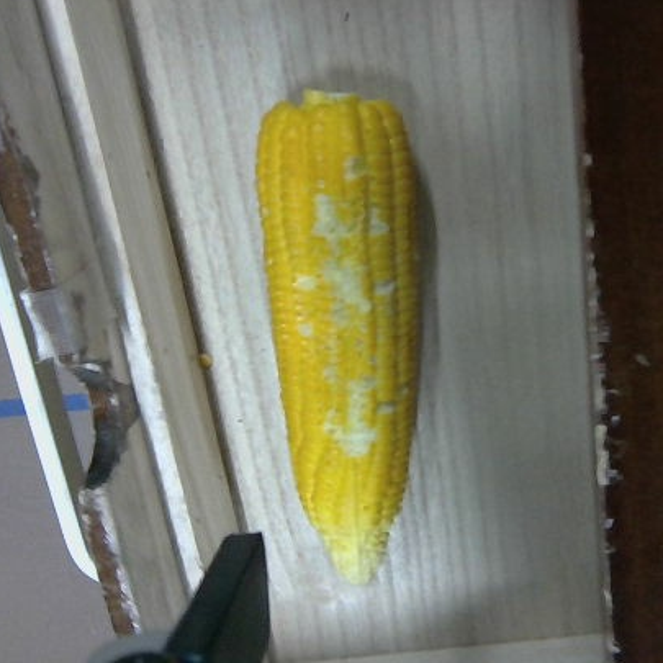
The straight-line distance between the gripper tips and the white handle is 19 cm.
